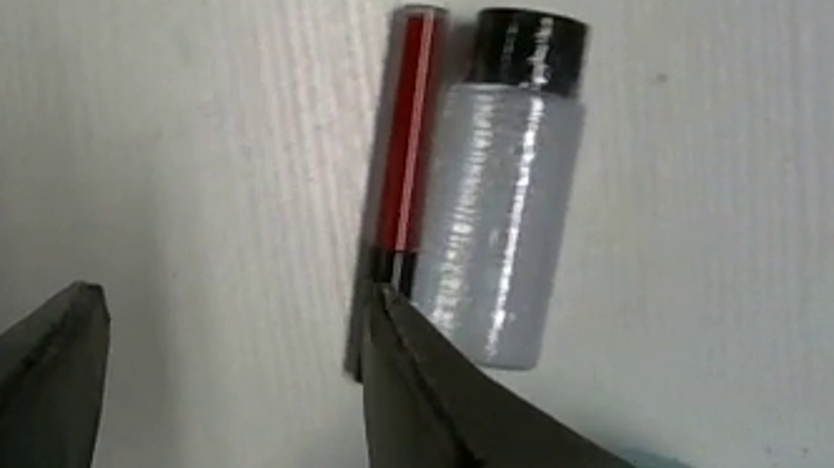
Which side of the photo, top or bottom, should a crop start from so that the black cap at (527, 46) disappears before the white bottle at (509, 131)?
top
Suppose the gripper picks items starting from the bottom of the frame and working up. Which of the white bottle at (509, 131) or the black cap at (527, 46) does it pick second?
the black cap
